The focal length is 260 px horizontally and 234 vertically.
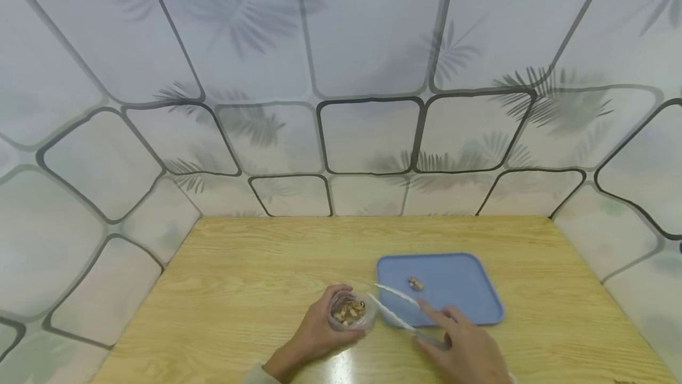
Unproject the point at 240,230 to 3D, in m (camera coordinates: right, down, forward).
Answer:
(-0.273, 0.119, 0.704)

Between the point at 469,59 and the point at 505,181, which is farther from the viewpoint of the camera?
the point at 505,181

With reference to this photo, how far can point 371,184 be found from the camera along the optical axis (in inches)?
24.31

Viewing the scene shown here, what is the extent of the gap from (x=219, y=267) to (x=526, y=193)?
0.773 m

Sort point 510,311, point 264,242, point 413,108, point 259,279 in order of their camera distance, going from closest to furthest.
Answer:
point 413,108
point 510,311
point 259,279
point 264,242

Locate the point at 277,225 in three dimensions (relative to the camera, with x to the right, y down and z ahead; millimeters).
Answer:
(-176, 107, 721)

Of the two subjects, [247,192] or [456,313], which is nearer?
[456,313]

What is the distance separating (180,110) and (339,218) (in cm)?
46.4

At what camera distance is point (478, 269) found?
562 millimetres

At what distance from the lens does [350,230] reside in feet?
2.263

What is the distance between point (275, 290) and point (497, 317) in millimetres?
454

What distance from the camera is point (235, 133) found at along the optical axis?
51.0 cm

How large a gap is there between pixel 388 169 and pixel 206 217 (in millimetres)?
538

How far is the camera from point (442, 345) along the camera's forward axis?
0.384 metres

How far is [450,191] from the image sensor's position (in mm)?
629

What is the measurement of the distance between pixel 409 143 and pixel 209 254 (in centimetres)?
56.4

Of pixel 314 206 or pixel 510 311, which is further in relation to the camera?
pixel 314 206

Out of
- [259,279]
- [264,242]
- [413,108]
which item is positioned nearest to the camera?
[413,108]

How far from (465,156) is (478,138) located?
5.1 cm

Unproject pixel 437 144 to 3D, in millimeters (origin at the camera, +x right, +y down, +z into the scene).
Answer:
(199, -106, 521)

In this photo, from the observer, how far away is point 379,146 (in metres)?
0.521

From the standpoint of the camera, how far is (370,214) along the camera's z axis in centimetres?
71.8

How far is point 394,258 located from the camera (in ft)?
1.989
